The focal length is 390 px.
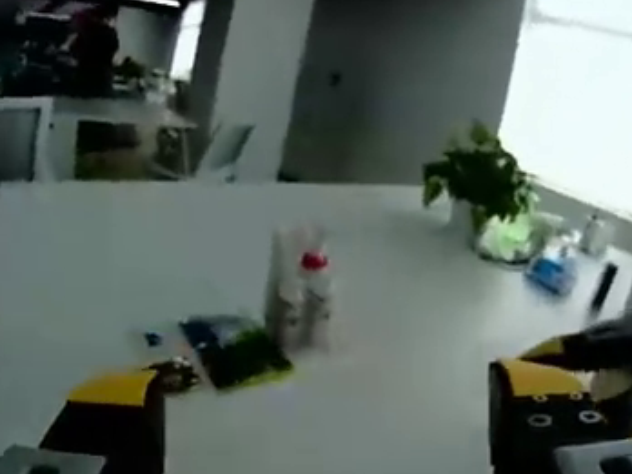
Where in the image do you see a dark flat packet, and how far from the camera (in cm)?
(233, 347), 51.5 cm

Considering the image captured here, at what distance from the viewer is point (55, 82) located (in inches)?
124.25

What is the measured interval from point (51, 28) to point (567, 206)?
5.343m

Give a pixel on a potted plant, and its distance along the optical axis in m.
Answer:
(478, 175), 1.172 m

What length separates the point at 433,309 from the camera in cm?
74.0

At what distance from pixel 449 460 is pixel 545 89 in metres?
2.626

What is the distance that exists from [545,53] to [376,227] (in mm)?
2118

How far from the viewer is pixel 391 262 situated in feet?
3.051

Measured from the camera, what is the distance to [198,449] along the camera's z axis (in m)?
0.349

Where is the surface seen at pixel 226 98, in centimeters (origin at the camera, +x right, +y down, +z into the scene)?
(-70.0, -104.6, 277.3)

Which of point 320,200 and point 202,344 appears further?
point 320,200

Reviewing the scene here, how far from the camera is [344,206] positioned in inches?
51.48

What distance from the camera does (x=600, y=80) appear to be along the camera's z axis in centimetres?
186.6

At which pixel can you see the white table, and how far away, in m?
[106,266], 0.622 m

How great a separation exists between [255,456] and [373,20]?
3589 mm

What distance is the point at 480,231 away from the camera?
1137 millimetres

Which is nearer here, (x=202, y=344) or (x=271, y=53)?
(x=202, y=344)

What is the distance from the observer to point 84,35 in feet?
11.329

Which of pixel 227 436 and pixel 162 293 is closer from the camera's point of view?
pixel 227 436

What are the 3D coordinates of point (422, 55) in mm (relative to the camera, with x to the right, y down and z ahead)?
(874, -1480, 2834)
